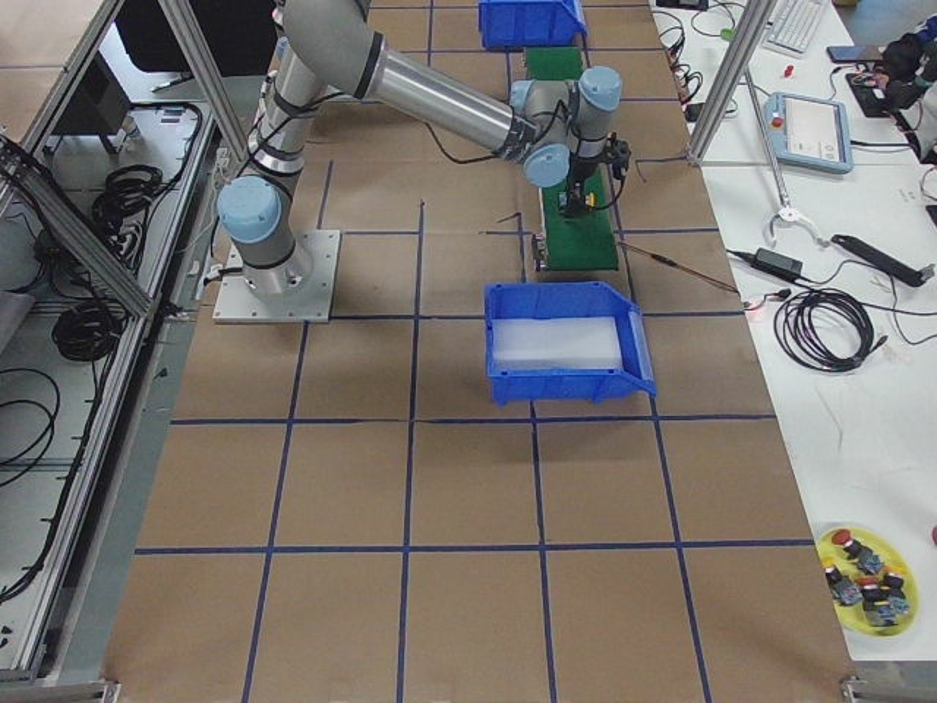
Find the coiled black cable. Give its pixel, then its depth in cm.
(794, 324), 124.4 cm
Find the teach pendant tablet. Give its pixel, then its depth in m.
(811, 132), 1.527 m
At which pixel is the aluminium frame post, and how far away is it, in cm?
(750, 30), 109.9 cm
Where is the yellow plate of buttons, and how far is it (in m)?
(873, 589), 0.950 m
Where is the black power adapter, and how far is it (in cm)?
(770, 259), 132.7 cm
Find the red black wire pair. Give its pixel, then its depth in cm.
(666, 262), 124.4 cm
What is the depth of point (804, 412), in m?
1.145
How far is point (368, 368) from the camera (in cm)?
112.1
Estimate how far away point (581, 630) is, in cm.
88.1
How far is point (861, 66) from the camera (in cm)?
170.8
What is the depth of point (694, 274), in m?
1.226
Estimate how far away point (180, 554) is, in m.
0.943
